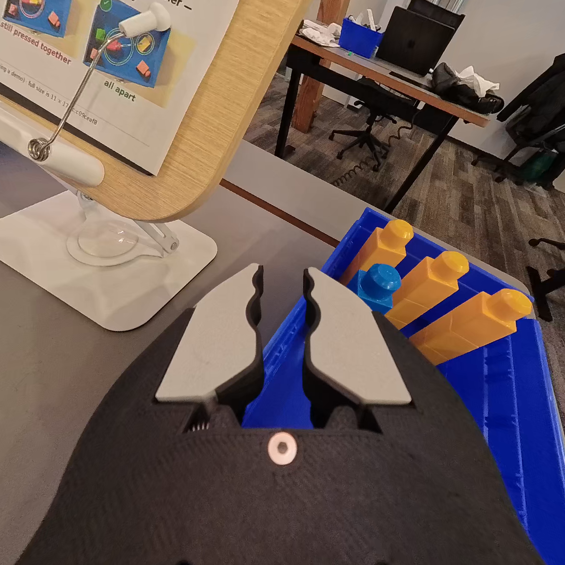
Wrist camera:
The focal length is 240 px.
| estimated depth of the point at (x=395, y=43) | 1.274 meters |
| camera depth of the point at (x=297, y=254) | 0.367 meters |
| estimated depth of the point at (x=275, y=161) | 0.512 meters |
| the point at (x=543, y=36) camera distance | 2.553 meters |
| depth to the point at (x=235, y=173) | 0.456 meters |
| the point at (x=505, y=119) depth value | 2.933 meters |
